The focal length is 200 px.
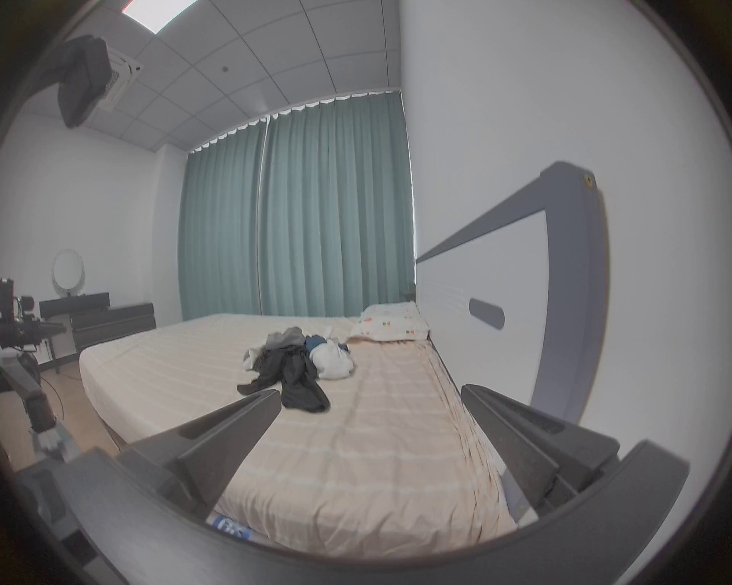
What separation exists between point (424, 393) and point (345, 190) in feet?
6.340

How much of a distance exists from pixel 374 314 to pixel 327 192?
1.442 metres

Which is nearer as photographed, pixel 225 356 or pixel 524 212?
pixel 524 212

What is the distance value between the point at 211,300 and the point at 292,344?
2.360 m

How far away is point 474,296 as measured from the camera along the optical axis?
39.5 cm

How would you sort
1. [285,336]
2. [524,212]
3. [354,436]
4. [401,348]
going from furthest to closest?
1. [401,348]
2. [285,336]
3. [354,436]
4. [524,212]

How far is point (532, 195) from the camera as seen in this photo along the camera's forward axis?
17.6 cm

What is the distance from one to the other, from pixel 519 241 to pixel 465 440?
390mm

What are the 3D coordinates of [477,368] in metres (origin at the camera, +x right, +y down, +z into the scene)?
(0.233, 0.156, 0.362)

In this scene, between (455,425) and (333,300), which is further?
(333,300)

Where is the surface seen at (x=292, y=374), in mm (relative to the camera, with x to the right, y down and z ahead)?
(-234, 264, 586)

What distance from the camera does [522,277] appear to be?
0.218m

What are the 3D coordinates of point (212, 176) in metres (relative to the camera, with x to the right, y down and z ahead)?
(-2.124, -1.626, 2.073)

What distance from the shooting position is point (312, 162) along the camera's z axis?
1883 millimetres

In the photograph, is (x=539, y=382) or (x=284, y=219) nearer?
(x=539, y=382)

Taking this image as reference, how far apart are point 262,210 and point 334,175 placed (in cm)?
92.4

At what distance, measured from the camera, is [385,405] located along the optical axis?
492 mm

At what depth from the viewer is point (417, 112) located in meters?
0.953

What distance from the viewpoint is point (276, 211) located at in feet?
6.535

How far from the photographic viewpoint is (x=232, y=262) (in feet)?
7.019

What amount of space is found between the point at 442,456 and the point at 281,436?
0.344 meters

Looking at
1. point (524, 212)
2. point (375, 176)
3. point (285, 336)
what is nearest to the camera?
point (524, 212)

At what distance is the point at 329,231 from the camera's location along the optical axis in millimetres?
1942
